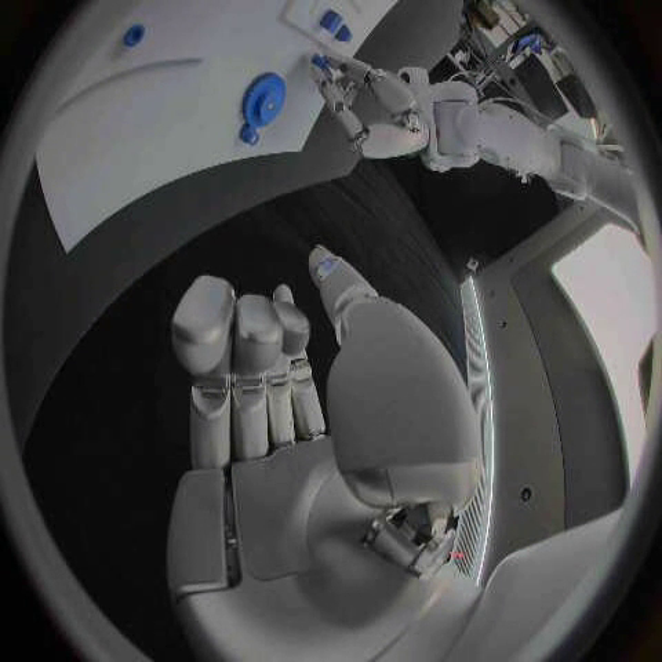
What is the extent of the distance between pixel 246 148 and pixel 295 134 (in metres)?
0.108

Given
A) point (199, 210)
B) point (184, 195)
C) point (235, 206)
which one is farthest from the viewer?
point (235, 206)

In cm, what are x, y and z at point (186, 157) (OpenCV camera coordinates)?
(-15.5, -15.4, 13.6)

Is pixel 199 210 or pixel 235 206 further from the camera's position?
pixel 235 206

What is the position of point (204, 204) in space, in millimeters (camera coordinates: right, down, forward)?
(-182, -151, 220)

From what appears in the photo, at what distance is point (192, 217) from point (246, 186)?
109 mm

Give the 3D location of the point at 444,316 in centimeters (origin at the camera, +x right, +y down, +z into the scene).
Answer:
(117.5, -10.4, 160.1)

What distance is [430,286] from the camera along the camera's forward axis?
1586mm

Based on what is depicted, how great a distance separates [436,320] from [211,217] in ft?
5.478

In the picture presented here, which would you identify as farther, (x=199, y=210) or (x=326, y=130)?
(x=326, y=130)

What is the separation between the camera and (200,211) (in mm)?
222

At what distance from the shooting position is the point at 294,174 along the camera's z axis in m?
0.374

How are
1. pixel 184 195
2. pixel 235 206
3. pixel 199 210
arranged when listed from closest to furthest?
pixel 184 195, pixel 199 210, pixel 235 206

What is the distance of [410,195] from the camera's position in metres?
2.184

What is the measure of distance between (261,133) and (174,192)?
138mm

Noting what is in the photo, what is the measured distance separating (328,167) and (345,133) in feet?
0.376

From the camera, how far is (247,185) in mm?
275

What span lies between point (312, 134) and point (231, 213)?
0.210 m

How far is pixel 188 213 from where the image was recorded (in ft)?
0.661

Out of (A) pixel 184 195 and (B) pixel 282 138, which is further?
(B) pixel 282 138

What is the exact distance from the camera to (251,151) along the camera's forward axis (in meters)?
0.214

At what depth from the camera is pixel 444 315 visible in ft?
5.273

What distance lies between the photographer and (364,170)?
60.66 inches
